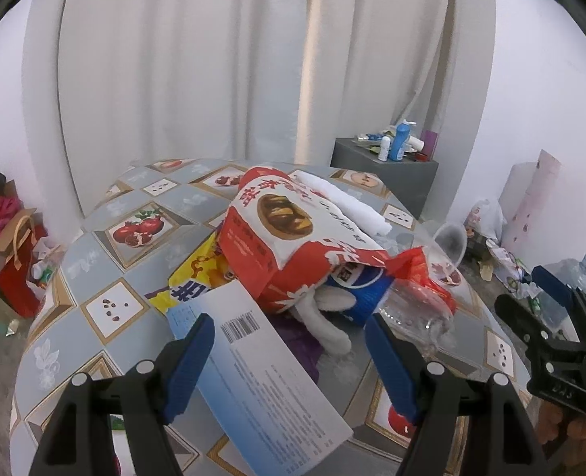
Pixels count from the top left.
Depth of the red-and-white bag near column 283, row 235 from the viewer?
The red-and-white bag near column 283, row 235 is at a depth of 7.4 in.
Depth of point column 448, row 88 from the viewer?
Point column 448, row 88 is at a depth of 39.9 in.
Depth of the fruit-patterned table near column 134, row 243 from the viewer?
The fruit-patterned table near column 134, row 243 is at a depth of 11.7 in.
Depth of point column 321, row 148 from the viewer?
Point column 321, row 148 is at a depth of 43.3 in.
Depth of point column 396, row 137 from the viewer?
Point column 396, row 137 is at a depth of 36.3 in.
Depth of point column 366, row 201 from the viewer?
Point column 366, row 201 is at a depth of 17.8 in.
